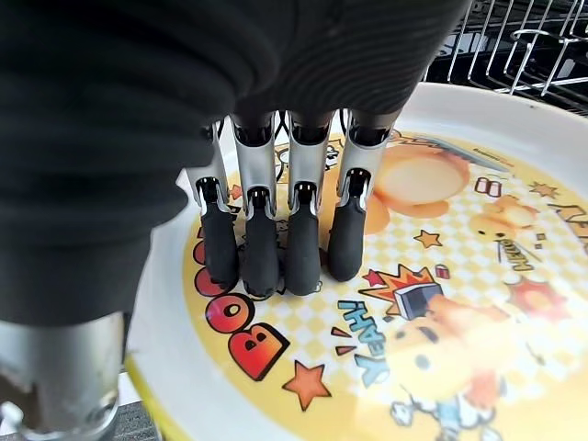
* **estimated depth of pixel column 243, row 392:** 9.5 centimetres
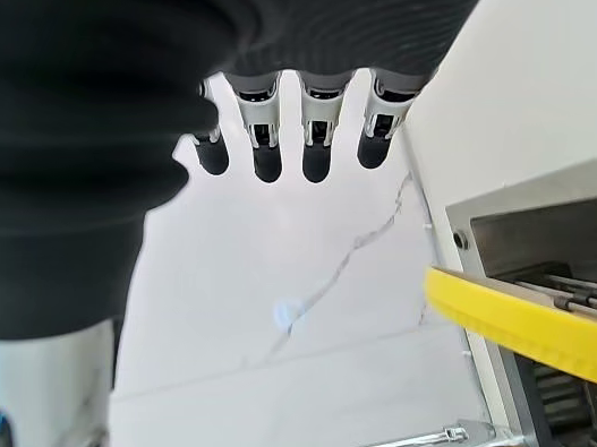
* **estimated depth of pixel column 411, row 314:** 57.5 centimetres
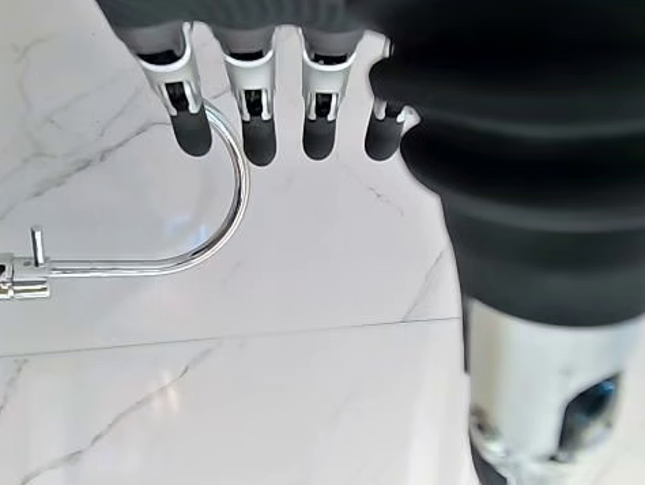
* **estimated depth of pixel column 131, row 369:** 59.7 centimetres
